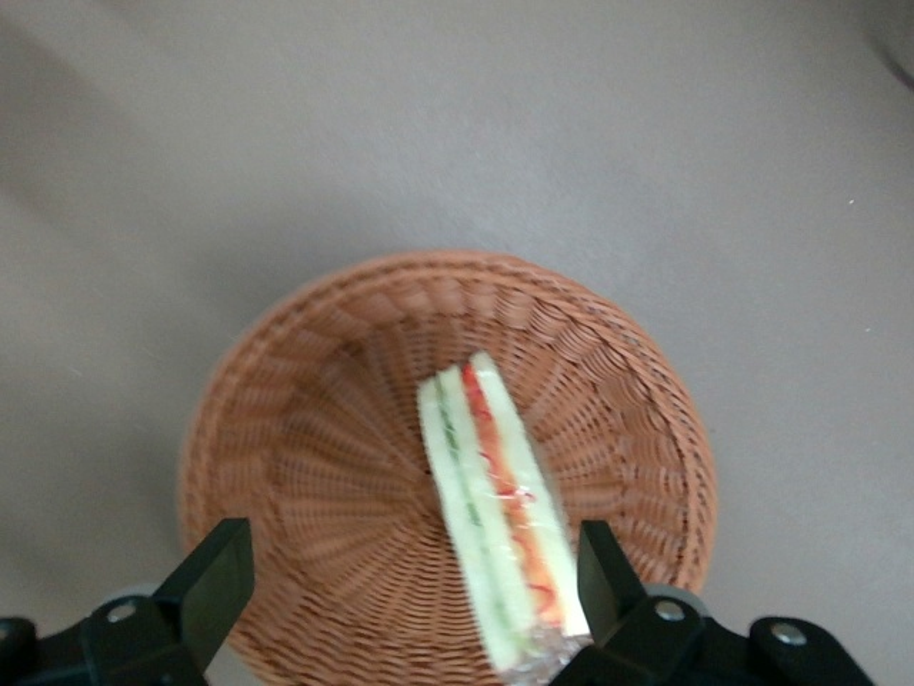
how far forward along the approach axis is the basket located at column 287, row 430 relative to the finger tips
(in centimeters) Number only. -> 17.1
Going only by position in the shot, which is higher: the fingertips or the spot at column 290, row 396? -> the spot at column 290, row 396
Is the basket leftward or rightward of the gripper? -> left
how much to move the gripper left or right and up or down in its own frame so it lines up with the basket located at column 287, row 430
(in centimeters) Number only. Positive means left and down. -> [9.2, 2.5]
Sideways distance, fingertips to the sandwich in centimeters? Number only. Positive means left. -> -2.9
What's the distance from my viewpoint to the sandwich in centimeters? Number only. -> 25.7
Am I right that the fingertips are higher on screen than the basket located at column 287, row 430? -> no
